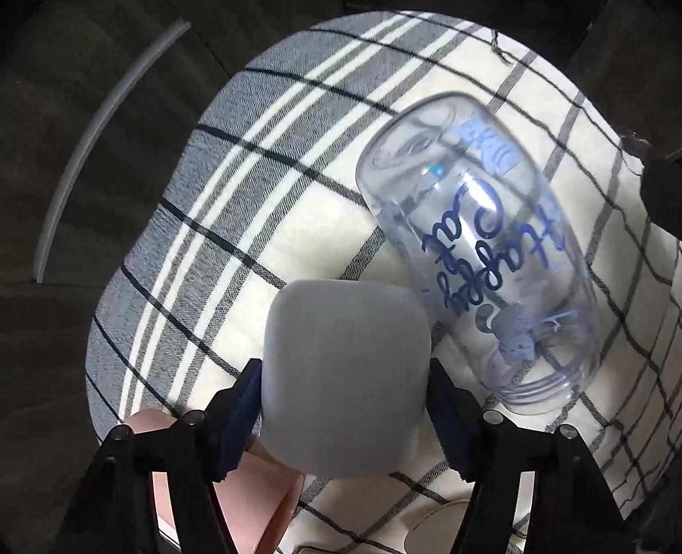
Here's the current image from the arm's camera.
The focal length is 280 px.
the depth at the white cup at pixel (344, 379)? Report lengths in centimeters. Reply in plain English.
The white cup at pixel (344, 379) appears at a camera distance of 8.5 centimeters.
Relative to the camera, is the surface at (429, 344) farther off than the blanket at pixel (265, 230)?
no
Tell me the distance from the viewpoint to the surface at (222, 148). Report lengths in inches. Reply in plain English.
The camera is separated from the surface at (222, 148) by 6.4 inches.
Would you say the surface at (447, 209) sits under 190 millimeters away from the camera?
yes
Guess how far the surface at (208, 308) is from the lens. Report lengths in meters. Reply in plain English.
The surface at (208, 308) is at a depth of 0.155 meters.
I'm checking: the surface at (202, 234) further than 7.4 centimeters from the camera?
yes
